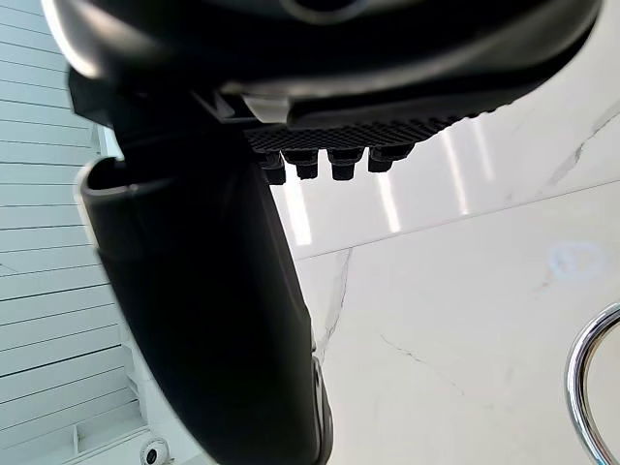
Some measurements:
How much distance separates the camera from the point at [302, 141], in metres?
About 0.076 metres.
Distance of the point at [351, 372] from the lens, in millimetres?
Roughly 654 millimetres.
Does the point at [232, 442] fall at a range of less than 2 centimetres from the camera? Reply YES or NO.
NO
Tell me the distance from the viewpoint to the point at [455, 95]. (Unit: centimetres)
5.3 centimetres.
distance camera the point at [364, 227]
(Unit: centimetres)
60.6 centimetres.
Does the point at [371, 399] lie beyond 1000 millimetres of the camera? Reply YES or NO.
NO
